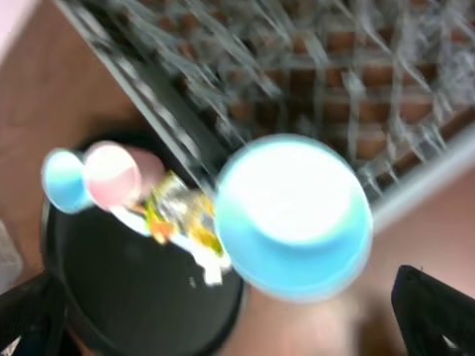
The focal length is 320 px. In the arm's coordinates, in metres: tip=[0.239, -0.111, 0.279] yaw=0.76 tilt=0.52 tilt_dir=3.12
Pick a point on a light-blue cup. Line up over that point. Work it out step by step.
Light-blue cup: at (295, 222)
Where the gripper would land: (317, 202)
Error right in the picture ~ -0.019 m
Error up in the picture ~ -0.018 m
Picture right, in the arm's axes = (cos(yaw), sin(yaw)) = (cos(0.76), sin(0.76)) = (0.725, 0.689)
Picture up, in the arm's axes = (-sin(yaw), cos(yaw)) = (-0.689, 0.725)
Move = error right * picture right + error up * picture up = -0.019 * (0.725, 0.689) + (-0.018) * (-0.689, 0.725) = (-0.001, -0.026) m
Target = tip + move = (0.239, -0.111) + (-0.001, -0.026) = (0.238, -0.137) m
Distance to move = sqrt((-0.001)**2 + (-0.026)**2) = 0.026 m
Lined up already (within 0.02 m)? 0.026 >= 0.02, so no
